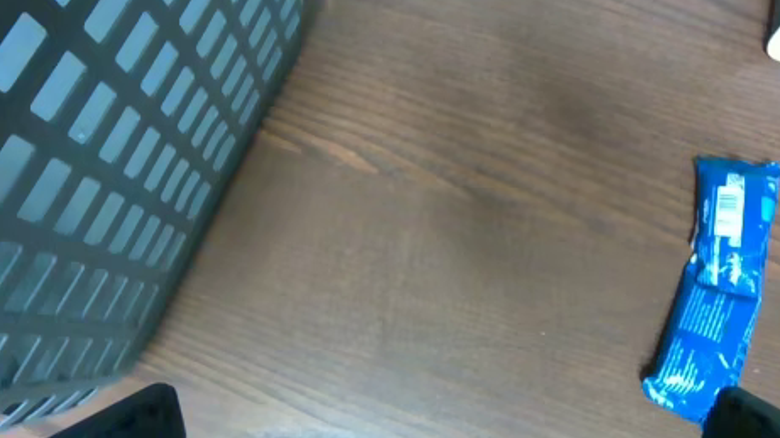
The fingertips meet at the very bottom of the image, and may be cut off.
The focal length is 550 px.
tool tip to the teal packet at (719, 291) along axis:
24.7 cm
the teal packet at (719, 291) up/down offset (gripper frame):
Down by 13.6 cm
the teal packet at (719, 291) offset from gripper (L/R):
Right by 19.2 cm
